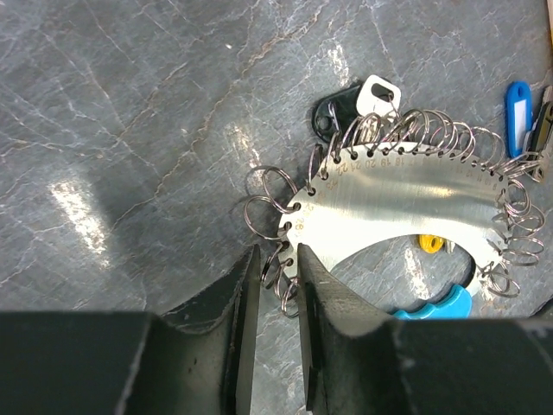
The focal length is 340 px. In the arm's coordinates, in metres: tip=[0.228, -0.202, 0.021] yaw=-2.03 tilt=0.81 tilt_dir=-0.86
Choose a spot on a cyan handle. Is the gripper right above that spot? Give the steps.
Cyan handle: at (455, 306)
Spot straight below the gripper: (269, 245)
Gap right in the picture: about 0.125 m
Gap up in the picture: about -0.053 m
Picture right, in the arm's axes = (cos(yaw), sin(yaw)) = (cos(-2.03), sin(-2.03)) = (-0.443, -0.896)
Picture up, in the arm's axes = (-sin(yaw), cos(yaw)) = (0.896, -0.443)
Move = gap right * picture right + gap up * picture up = 0.125 * (-0.443, -0.896) + (-0.053) * (0.896, -0.443) = (-0.103, -0.089) m
Target = tip + move = (0.228, -0.202) + (-0.103, -0.089) = (0.125, -0.291) m
Distance to move = sqrt((-0.103)^2 + (-0.089)^2) = 0.136 m
Lined up (within 0.02 m)? 0.136 >= 0.02, so no
